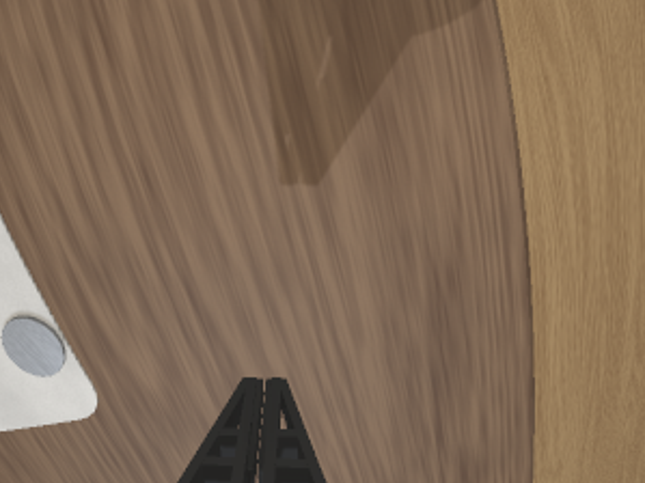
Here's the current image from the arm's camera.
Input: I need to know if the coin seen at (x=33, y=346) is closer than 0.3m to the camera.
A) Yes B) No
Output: A
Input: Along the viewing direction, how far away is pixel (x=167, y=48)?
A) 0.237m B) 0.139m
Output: B
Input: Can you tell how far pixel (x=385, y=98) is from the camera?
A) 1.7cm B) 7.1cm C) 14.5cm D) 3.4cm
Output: C
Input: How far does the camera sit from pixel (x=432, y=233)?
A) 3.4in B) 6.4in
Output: B
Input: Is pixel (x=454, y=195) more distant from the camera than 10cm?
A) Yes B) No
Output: A
